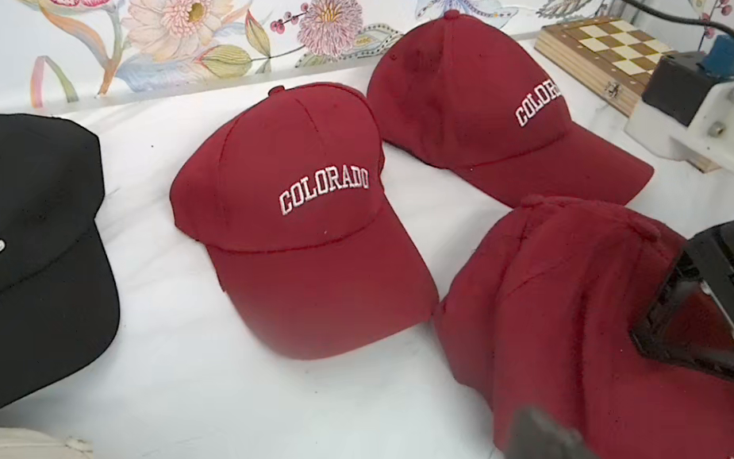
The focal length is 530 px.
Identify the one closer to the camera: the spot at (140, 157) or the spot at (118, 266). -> spot at (118, 266)
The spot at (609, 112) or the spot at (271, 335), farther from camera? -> spot at (609, 112)
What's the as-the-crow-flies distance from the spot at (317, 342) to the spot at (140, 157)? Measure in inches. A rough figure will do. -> 10
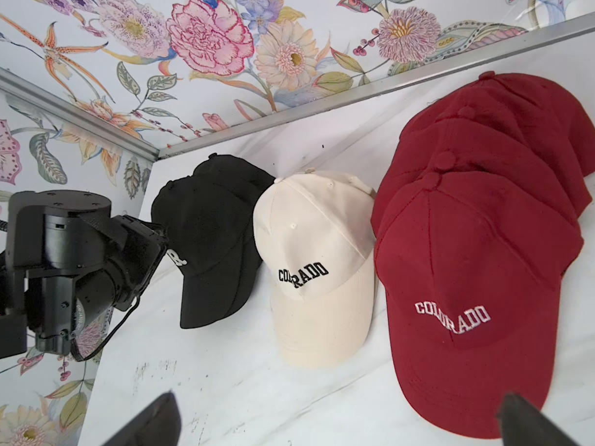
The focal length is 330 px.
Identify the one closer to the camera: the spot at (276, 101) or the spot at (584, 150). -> spot at (584, 150)
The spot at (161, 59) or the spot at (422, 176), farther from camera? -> spot at (161, 59)
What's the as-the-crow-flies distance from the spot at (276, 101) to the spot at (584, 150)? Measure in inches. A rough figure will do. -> 20
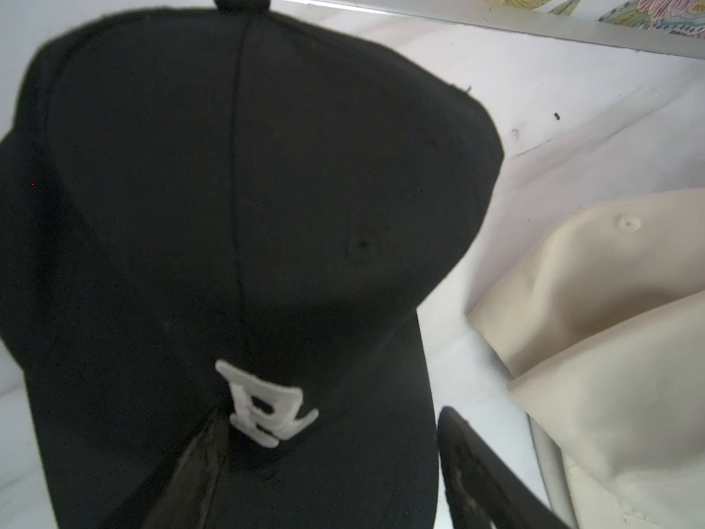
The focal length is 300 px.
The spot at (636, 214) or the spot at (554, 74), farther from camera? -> spot at (554, 74)
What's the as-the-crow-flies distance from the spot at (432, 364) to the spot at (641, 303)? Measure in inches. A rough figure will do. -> 4
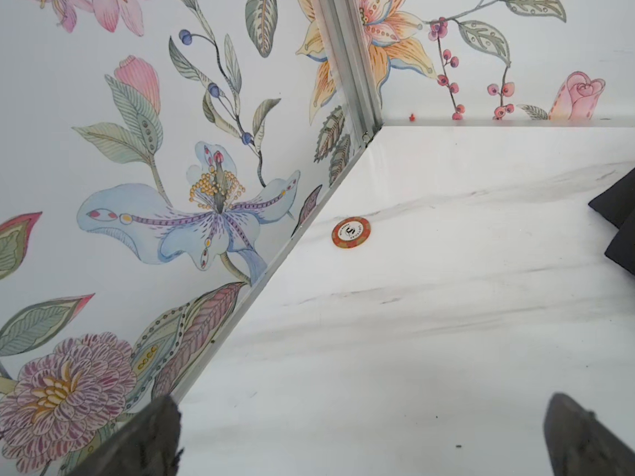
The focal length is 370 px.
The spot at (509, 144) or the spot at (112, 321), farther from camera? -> spot at (509, 144)
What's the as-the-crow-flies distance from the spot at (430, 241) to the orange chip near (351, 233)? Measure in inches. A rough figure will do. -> 3
